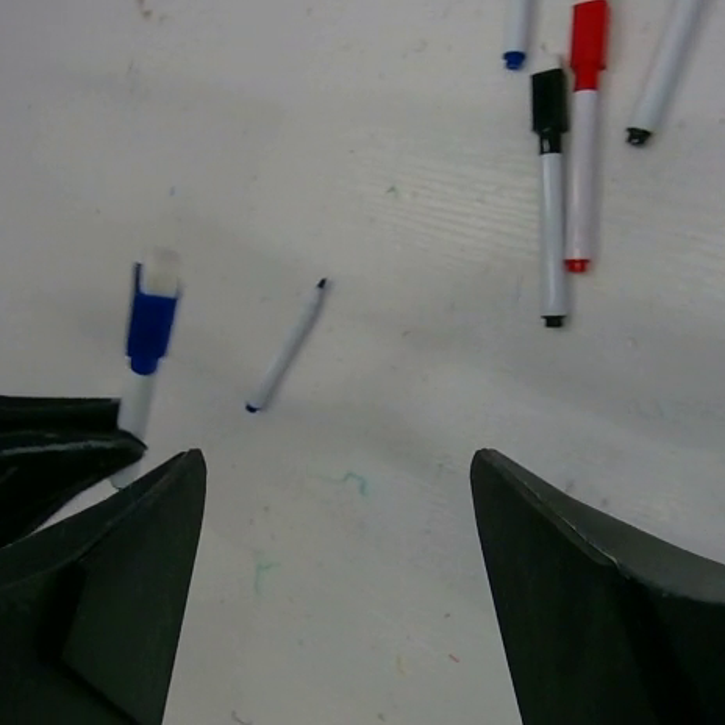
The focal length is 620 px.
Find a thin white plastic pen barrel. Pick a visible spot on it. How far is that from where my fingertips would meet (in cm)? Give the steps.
Where the fingertips would meet: pixel (337, 433), depth ≈ 14.9 cm
Thin white plastic pen barrel: pixel (260, 400), depth ≈ 34.9 cm
Forward = object depth - fingertip depth = 34.9 - 14.9 = 20.0 cm
Right of the fingertips ≈ -4.6 cm
Down from the fingertips ≈ 0.5 cm
Distance = √(forward² + right² + down²) = √(20.0² + (-4.6)² + 0.5²) = 20.5 cm
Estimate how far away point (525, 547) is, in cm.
10.6
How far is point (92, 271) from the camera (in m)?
0.434
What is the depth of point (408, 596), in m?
0.304
